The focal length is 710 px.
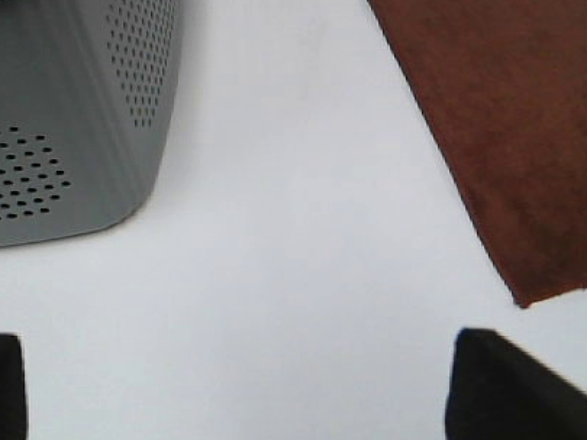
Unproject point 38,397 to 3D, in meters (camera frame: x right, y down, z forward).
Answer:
(-0.143, 0.100, 0.397)

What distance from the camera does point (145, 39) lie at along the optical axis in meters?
0.461

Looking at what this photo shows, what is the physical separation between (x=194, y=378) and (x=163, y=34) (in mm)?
249

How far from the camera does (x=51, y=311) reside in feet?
1.413

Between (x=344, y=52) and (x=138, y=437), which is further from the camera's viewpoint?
(x=344, y=52)

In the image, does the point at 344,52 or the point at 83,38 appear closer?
the point at 83,38

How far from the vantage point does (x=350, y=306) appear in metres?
0.415

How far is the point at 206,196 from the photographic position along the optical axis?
0.475 metres

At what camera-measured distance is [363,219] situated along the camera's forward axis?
0.451m

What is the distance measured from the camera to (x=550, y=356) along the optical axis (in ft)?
1.268

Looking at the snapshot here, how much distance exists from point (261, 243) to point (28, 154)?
15.0 cm

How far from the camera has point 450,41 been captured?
543 mm

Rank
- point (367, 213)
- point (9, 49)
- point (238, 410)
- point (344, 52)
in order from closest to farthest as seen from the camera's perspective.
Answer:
point (9, 49)
point (238, 410)
point (367, 213)
point (344, 52)

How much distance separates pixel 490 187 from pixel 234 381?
0.651 ft

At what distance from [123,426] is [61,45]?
203 mm

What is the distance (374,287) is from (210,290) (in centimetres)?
9.7

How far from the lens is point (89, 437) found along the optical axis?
380 mm

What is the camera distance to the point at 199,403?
0.386 m

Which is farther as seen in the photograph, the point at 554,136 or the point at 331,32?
the point at 331,32

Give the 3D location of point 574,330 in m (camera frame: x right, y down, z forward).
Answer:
(0.146, 0.058, 0.393)

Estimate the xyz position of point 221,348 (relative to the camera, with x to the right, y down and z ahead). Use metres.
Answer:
(-0.041, 0.072, 0.405)

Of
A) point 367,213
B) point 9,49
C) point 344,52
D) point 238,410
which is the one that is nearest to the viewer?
point 9,49

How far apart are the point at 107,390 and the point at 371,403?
144mm
